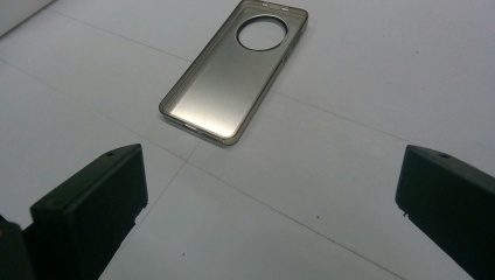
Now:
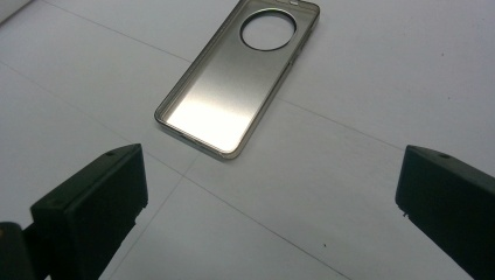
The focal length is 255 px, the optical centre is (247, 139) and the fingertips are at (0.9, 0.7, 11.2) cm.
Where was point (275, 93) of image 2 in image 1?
[269, 87]
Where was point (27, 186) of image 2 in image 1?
[35, 176]
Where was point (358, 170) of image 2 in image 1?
[348, 152]
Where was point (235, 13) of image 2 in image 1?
[231, 18]
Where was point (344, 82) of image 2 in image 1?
[332, 76]
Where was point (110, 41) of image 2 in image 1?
[115, 45]
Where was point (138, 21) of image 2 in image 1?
[142, 27]
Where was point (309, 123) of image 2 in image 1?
[301, 112]
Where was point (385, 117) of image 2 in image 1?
[370, 105]
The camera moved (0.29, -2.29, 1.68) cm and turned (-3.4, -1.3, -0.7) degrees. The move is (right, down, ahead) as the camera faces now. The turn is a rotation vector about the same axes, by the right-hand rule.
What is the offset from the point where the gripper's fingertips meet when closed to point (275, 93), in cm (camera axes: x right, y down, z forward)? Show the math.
In image 1: (269, 87)
Lens distortion: small
Corrected for the turn = (269, 87) rotated by (3.4, 1.3, 0.7) degrees = (276, 71)
Shift in y = 71 - 93 = -22 px
Pixels from centre = 71 - 139 = -68 px
Depth = (focal length × move down - pixels from centre × move ahead) / shift = (255 × (-2.29) - (-68) × 1.68) / (-22) = (-583.95 - (-114.24)) / (-22) = -469.71 / (-22) = 21.4 cm
Right of the camera = (x - centre x) × depth / focal length = (275 - 247) × 21.4 / 255 = 2.3 cm
Down from the camera = (y - centre y) × depth / focal length = (93 - 139) × 21.4 / 255 = -3.9 cm
Offset = (right, down, depth) - fingertips = (2.3, -3.9, 21.4) - (0.9, 0.7, 11.2) = (1.4, -4.6, 10.2) cm
Between the fingers? no
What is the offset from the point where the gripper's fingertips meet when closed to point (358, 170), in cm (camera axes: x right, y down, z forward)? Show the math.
In image 1: (348, 152)
Lens distortion: small
Corrected for the turn = (348, 152) rotated by (3.4, 1.3, 0.7) degrees = (355, 138)
Shift in y = 138 - 170 = -32 px
Pixels from centre = 138 - 139 = -1 px
Depth = (focal length × move down - pixels from centre × move ahead) / shift = (255 × (-2.29) - (-1) × 1.68) / (-32) = (-583.95 - (-1.68)) / (-32) = -582.27 / (-32) = 18.2 cm
Right of the camera = (x - centre x) × depth / focal length = (358 - 247) × 18.2 / 255 = 7.9 cm
Down from the camera = (y - centre y) × depth / focal length = (170 - 139) × 18.2 / 255 = 2.2 cm
Offset = (right, down, depth) - fingertips = (7.9, 2.2, 18.2) - (0.9, 0.7, 11.2) = (7.0, 1.5, 7.0) cm
Between the fingers? no
